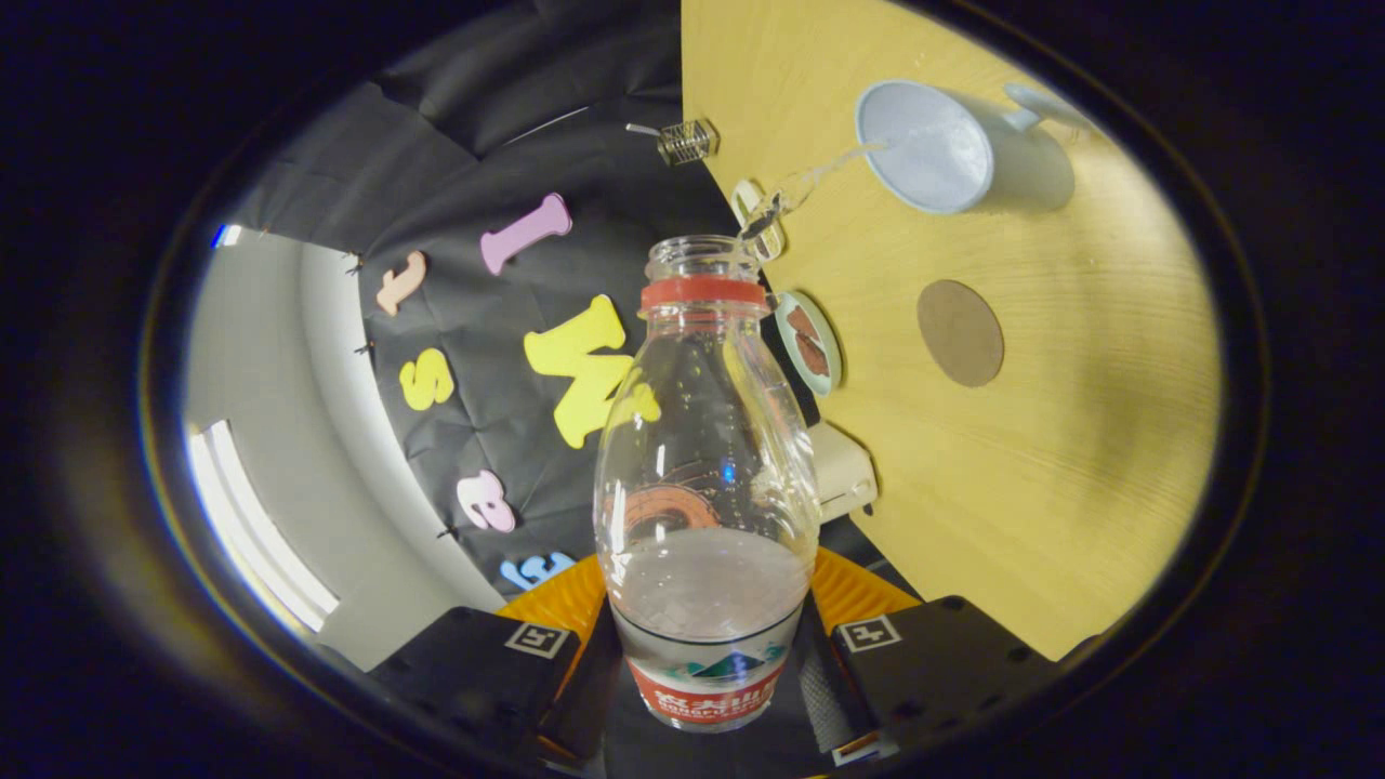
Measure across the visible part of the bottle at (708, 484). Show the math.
Actual span ~ 5.4 cm
Edge pixels: (595, 484), (815, 484)
Span in pixels = 815 - 595 = 220 px
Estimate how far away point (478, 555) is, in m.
1.034
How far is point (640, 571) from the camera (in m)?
0.075
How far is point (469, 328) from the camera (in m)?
0.852
